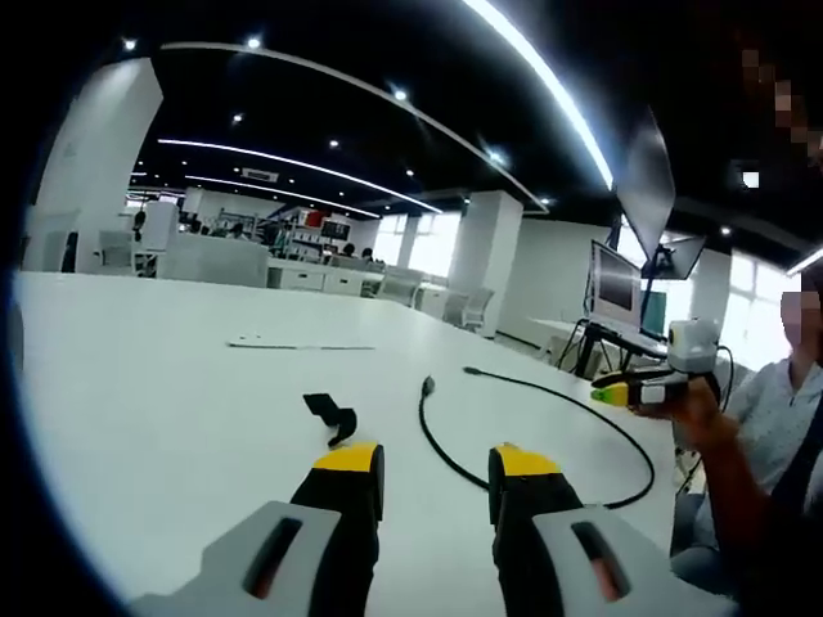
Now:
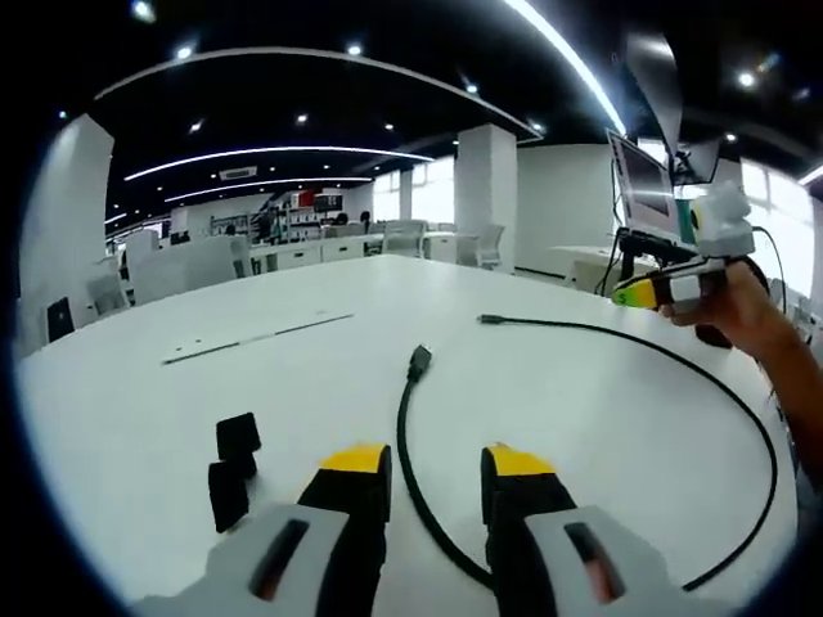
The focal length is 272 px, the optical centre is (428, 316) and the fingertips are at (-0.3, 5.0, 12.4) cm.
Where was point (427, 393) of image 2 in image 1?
[433, 405]
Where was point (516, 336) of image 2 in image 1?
[489, 385]
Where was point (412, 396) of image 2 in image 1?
[424, 406]
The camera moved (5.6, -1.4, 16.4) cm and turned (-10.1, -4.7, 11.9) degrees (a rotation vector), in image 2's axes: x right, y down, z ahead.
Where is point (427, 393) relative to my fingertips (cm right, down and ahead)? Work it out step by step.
In image 1: (433, 405)
Lens distortion: small
With the camera's turn undone = (433, 405) rotated by (10.1, 4.7, -11.9) degrees = (467, 350)
Shift in y = 350 - 393 = -43 px
Pixels from centre = 350 - 316 = 34 px
Depth = (focal length * move down - pixels from centre * move ahead) / shift = (272 * (-1.4) - 34 * 16.4) / (-43) = (-380.8 - 557.6) / (-43) = -938.4 / (-43) = 21.8 cm
Right of the camera ~ -0.1 cm
Down from the camera ~ 6.4 cm
From the fingertips = (right, down, depth) - fingertips = (-0.1, 6.4, 21.8) - (-0.3, 5.0, 12.4) = (0.2, 1.4, 9.4) cm
Would the fingertips close on that exact spot? no
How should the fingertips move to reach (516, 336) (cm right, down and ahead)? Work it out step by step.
In image 1: (489, 385)
Lens distortion: too large to triangulate
Depth ~ 32.1 cm
Right of the camera ~ 10.7 cm
Down from the camera ~ 2.4 cm
From the fingertips = (right, down, depth) - fingertips = (10.7, 2.4, 32.1) - (-0.3, 5.0, 12.4) = (11.0, -2.6, 19.7) cm
Would the fingertips close on that exact spot? no
